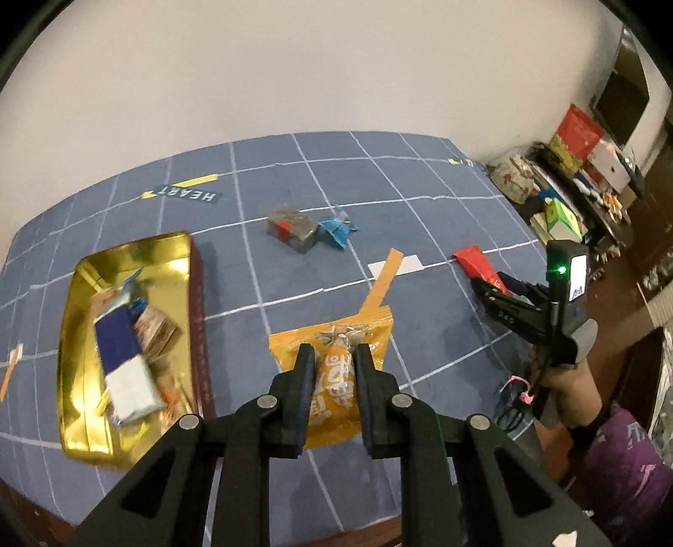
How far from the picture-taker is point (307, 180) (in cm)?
38.4

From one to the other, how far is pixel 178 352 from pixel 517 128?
1.037 metres

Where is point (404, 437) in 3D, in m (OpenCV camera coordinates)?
(0.019, 0.042, 0.062)

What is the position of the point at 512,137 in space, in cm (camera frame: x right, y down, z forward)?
(60.1, -50.4, 61.8)

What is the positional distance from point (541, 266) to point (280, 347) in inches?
19.30

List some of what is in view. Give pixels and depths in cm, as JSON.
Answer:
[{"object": "grey snack", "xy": [292, 229], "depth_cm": 29.3}, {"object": "orange packet", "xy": [337, 370], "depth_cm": 10.2}, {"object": "small brownish snack", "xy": [158, 333], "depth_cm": 21.0}, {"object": "blue checked cloth", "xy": [421, 189], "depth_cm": 41.8}, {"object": "blue-wrapped candy", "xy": [339, 229], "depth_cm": 30.9}, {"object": "gold tray", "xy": [168, 253], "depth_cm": 25.9}]

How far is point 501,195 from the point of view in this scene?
467 millimetres

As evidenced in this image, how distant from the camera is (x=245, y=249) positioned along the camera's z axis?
30.2 cm

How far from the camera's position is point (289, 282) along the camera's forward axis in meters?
0.286

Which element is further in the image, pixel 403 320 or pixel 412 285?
pixel 412 285

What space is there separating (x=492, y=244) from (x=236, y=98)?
0.520 m

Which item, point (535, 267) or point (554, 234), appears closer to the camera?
point (535, 267)

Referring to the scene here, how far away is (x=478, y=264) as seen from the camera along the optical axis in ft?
1.066

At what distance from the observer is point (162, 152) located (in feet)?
1.228

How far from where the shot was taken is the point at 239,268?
0.286 meters

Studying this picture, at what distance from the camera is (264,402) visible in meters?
0.073

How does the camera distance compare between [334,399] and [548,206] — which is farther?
[548,206]

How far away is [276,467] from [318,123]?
1.870 feet
